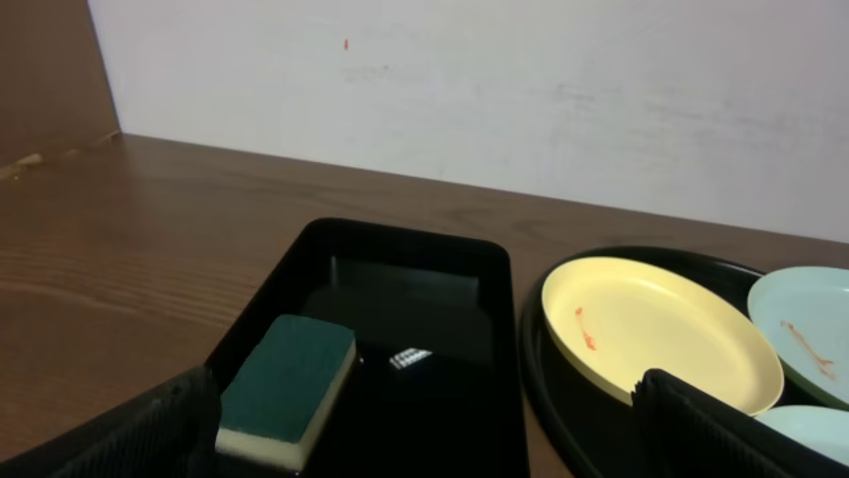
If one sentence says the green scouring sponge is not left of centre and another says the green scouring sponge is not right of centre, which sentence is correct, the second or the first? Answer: The second.
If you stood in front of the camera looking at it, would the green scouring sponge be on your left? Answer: No.
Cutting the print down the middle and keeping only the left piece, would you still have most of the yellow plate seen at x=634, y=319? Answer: No.
